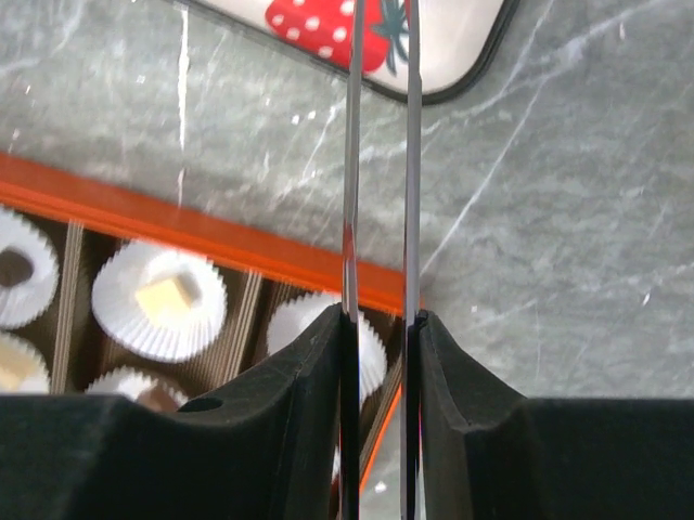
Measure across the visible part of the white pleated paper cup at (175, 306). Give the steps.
Real size ≈ 8.3 cm
Endpoints: (93, 286), (224, 319)
Size in pixels = √((224 − 93)² + (319 − 286)²) = 135 px
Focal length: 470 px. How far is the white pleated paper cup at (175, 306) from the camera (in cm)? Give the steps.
Distance = focal length × real size ÷ size in pixels = 470 × 8.3 ÷ 135 = 28.9 cm
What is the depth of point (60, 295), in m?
0.289
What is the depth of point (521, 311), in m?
0.349
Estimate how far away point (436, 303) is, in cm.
34.3
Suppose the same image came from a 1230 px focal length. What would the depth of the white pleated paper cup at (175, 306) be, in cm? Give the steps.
Distance = focal length × real size ÷ size in pixels = 1230 × 8.3 ÷ 135 = 75.6 cm
